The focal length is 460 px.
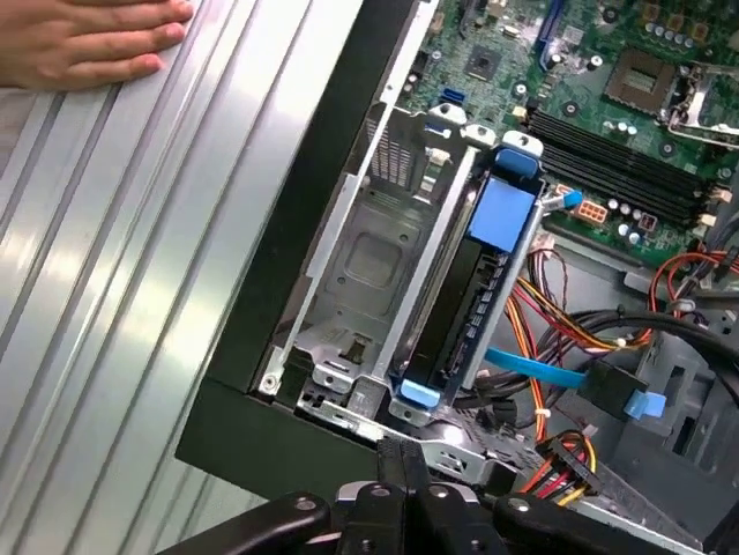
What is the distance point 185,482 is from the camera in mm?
368

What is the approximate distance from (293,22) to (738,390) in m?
0.385

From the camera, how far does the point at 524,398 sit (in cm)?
33.7

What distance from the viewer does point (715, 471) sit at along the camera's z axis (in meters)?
0.241

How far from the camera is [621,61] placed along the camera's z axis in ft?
1.086

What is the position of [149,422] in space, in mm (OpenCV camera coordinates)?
(-179, 113, 370)

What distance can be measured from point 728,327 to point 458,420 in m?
0.179

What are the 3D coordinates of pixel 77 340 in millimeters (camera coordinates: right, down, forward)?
(-238, 47, 370)

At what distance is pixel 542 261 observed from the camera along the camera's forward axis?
0.324 m

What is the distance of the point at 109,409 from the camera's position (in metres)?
0.371

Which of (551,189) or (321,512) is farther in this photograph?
(551,189)

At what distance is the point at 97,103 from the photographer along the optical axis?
1.204 ft

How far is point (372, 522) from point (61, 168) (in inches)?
15.65

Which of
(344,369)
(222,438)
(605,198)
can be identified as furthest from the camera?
(605,198)

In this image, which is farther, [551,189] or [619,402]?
[551,189]

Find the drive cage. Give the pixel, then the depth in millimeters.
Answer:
[367,260], 354 millimeters

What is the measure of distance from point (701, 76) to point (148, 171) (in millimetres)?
423

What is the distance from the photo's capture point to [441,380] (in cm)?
19.9
